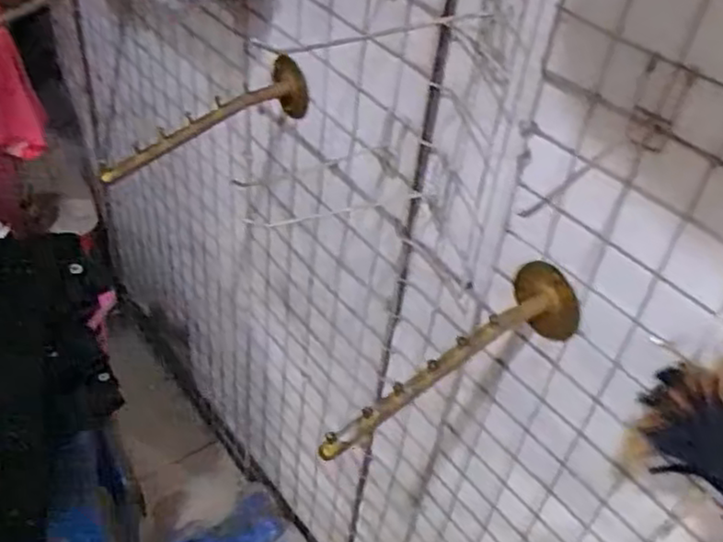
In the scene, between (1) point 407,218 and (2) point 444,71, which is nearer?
(2) point 444,71

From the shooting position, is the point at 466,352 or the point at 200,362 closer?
the point at 466,352

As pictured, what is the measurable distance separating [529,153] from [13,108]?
1.092 metres

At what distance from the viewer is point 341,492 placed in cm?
120.3

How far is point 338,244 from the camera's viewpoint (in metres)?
0.901

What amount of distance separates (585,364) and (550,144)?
20.6cm

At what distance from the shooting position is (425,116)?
66.9cm

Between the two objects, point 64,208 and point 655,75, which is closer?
point 655,75

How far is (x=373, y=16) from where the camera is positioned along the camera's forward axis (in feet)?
2.253

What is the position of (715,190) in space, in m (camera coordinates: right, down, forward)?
(0.238, -0.054, 0.473)

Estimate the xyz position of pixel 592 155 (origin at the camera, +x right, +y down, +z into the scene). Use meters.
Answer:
(0.177, -0.089, 0.539)

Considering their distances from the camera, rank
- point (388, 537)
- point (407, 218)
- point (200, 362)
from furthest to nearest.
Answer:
point (200, 362) → point (388, 537) → point (407, 218)

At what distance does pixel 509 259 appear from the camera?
2.160 feet

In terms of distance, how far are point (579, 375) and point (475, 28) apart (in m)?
0.325

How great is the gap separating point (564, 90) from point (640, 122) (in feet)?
0.228

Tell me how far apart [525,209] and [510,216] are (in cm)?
1.9

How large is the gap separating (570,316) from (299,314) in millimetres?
534

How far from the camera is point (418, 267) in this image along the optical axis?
773mm

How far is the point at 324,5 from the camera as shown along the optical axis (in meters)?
0.743

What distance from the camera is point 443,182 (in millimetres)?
685

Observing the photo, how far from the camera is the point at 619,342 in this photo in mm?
595

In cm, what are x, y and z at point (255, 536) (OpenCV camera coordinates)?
(-20.9, 52.2, 138.3)

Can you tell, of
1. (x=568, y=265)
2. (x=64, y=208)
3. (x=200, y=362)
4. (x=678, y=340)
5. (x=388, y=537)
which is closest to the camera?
(x=678, y=340)
